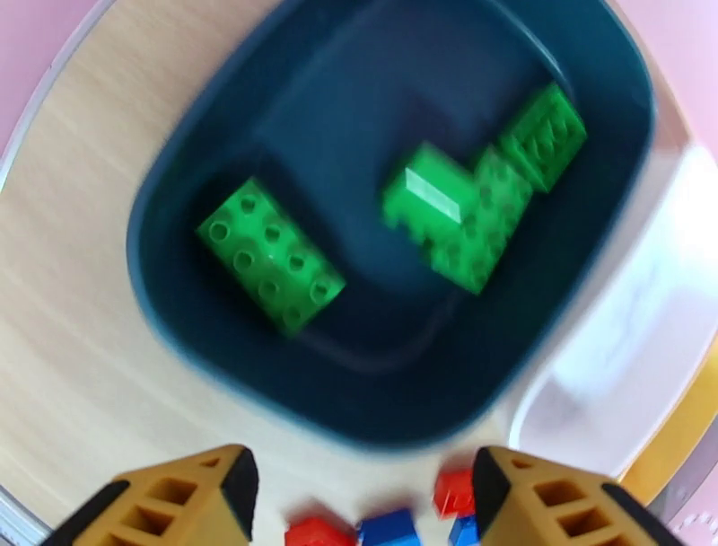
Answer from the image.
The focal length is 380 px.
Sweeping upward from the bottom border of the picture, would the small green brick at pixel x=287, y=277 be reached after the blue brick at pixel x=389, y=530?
yes
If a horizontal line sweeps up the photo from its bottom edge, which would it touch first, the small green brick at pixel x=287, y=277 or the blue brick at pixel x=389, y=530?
the blue brick
